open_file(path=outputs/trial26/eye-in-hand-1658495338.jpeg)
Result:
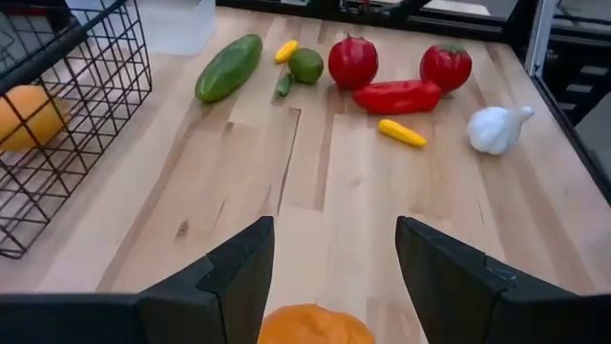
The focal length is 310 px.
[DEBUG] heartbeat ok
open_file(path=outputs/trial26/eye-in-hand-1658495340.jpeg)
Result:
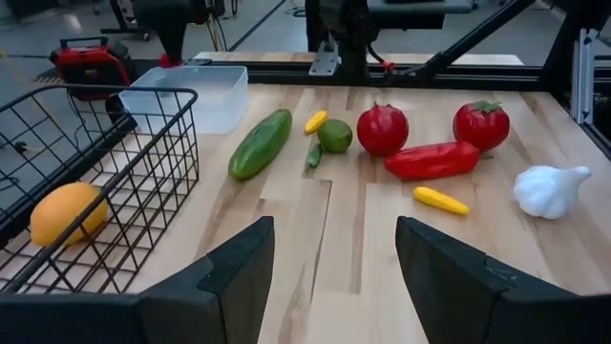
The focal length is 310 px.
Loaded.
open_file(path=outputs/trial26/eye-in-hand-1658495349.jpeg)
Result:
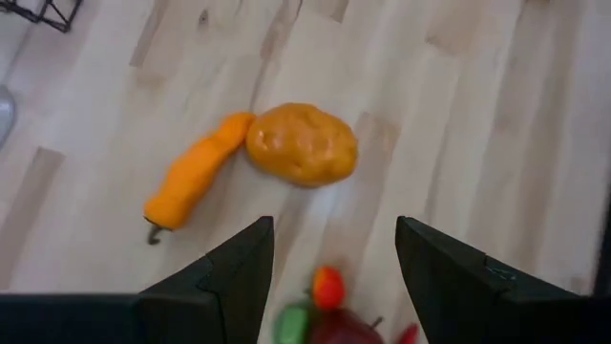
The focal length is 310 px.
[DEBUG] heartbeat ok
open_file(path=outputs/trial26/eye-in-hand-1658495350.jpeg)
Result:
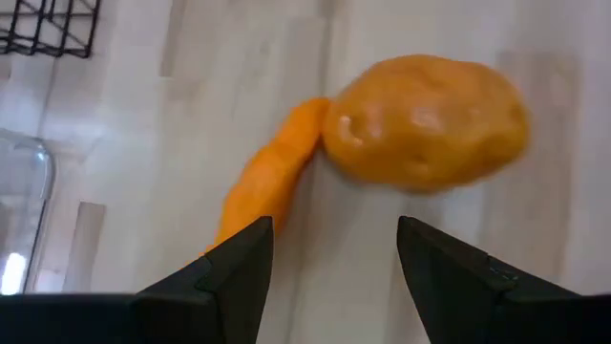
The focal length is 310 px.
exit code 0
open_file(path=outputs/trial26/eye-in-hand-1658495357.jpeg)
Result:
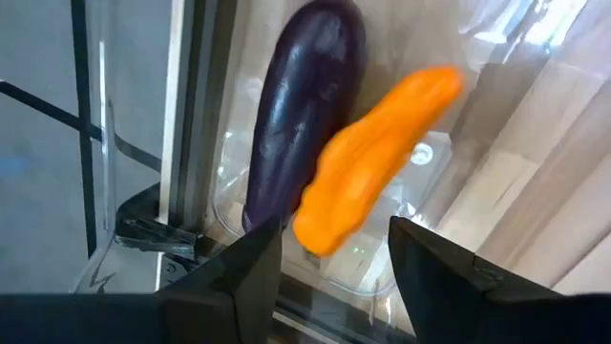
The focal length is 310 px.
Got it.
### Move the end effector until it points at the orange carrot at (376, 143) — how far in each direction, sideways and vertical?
Slide 2 centimetres to the right and 2 centimetres up.

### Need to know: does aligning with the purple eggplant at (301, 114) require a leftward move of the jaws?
yes

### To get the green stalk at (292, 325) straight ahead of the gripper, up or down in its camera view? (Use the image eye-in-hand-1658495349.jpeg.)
Camera frame says down.

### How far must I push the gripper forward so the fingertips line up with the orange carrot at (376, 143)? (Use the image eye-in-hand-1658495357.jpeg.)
Roughly 4 centimetres ahead of the tips.

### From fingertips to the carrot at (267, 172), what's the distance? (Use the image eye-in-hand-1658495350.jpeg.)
Close to 7 centimetres.

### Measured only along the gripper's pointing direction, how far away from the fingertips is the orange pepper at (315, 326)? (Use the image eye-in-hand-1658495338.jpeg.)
5 centimetres or so.

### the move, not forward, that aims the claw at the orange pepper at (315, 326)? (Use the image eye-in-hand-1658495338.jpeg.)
Slide 1 centimetre to the left and 10 centimetres down.

